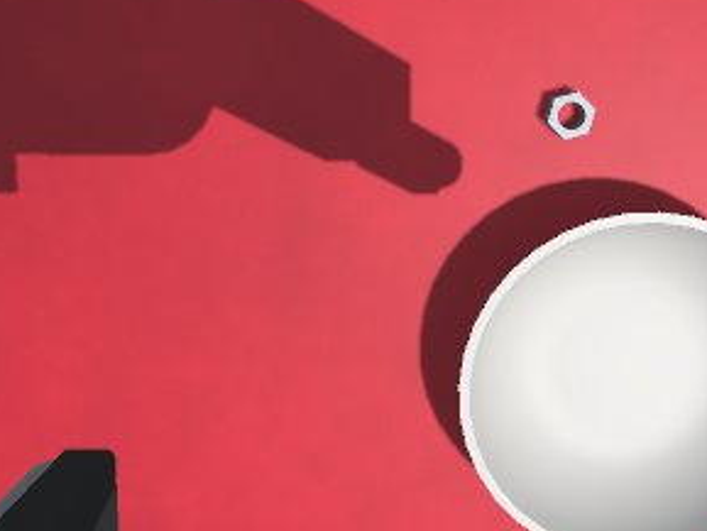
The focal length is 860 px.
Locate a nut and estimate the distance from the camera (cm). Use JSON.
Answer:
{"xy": [583, 118], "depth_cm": 25.4}

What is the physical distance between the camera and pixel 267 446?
289mm

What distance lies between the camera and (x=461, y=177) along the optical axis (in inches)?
10.41

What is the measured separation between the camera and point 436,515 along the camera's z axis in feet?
0.95

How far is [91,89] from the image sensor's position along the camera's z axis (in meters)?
0.26

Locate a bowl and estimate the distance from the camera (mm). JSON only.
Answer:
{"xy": [642, 387], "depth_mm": 273}
